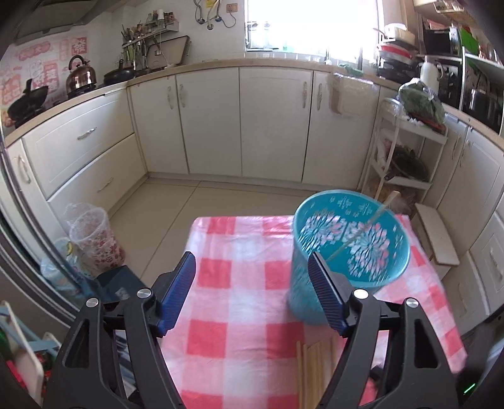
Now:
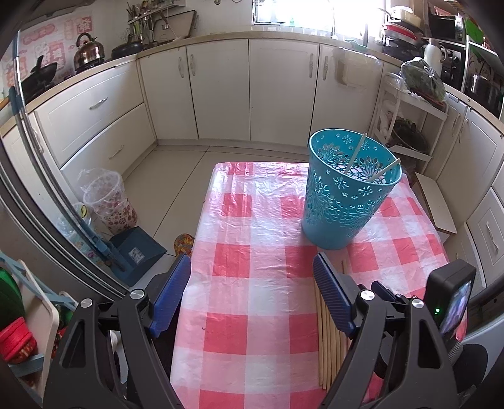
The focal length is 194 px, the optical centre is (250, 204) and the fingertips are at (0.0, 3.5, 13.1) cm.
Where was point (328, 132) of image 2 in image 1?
[320, 198]
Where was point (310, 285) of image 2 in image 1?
[292, 366]
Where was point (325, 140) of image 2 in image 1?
[316, 207]
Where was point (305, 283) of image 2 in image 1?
[287, 364]
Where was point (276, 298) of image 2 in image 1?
[254, 379]
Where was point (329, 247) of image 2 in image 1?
[317, 323]
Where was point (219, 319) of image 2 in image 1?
[193, 397]
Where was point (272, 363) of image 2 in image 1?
out of view
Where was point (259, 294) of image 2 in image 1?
[235, 375]
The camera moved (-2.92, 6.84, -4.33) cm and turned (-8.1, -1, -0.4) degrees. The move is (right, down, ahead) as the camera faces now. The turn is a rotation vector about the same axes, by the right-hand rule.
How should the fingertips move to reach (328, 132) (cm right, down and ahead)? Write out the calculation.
In image 1: (320, 198)
Lens distortion: too large to triangulate
Estimated depth ≈ 25.4 cm
Right of the camera ≈ 11.3 cm
Down from the camera ≈ -10.5 cm
Offset = (right, down, depth) − fingertips = (11.3, -10.5, 25.4) − (0.0, 3.5, 13.1) = (11.3, -14.0, 12.3) cm
Would closing now pinch that exact spot? no
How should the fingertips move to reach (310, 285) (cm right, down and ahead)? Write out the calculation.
In image 1: (292, 366)
Lens distortion: too large to triangulate
Estimated depth ≈ 25.3 cm
Right of the camera ≈ 8.6 cm
Down from the camera ≈ 11.7 cm
Offset = (right, down, depth) − fingertips = (8.6, 11.7, 25.3) − (0.0, 3.5, 13.1) = (8.6, 8.2, 12.2) cm
Would closing now pinch that exact spot? no
